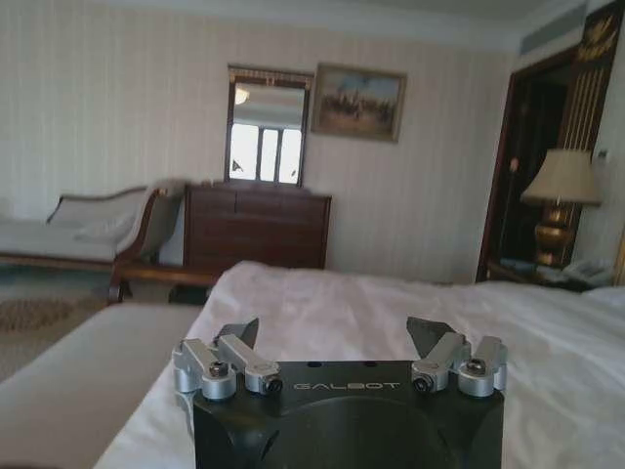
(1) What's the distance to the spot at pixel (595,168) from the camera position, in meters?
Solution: The camera is 2.398 m from the spot at pixel (595,168).
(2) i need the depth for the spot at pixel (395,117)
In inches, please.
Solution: The camera is 136.1 in from the spot at pixel (395,117).
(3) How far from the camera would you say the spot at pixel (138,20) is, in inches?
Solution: 125.1 in from the camera.
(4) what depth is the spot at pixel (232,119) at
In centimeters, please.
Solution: 333.7 cm.
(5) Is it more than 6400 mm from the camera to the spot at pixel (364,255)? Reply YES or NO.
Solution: NO
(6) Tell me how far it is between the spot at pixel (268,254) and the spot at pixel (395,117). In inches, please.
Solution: The distance is about 66.2 in.
